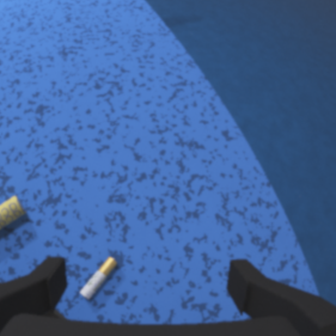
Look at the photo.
The off-center distance of the battery seen at (98, 278) from the gripper centerline is 4.3 cm left.
The forward offset of the battery seen at (98, 278) from the gripper's fingertips along the gripper's axis is 9.2 cm.
In the camera picture, the vertical way to aim at the battery seen at (98, 278) is down.
